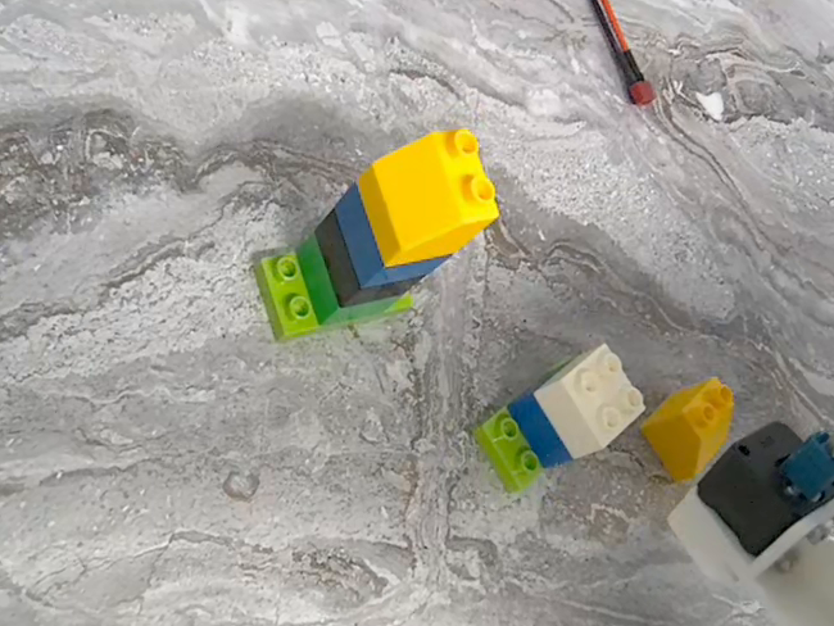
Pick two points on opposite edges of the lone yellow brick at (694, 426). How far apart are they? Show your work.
True size ~ 4.7 cm
Opposite edges: (658, 461), (732, 391)
Apparent size = sqrt((732 - 658)**2 + (461 - 391)**2) = 102 px
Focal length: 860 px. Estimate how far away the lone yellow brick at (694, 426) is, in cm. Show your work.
Distance from the camera = focal length * true size / apparent size = 860 * 4.7 / 102 = 39.6 cm
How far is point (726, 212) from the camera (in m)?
0.49
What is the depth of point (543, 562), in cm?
37.7
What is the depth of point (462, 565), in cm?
35.9
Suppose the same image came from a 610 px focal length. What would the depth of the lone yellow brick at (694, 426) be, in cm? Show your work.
Distance from the camera = focal length * true size / apparent size = 610 * 4.7 / 102 = 28.1 cm
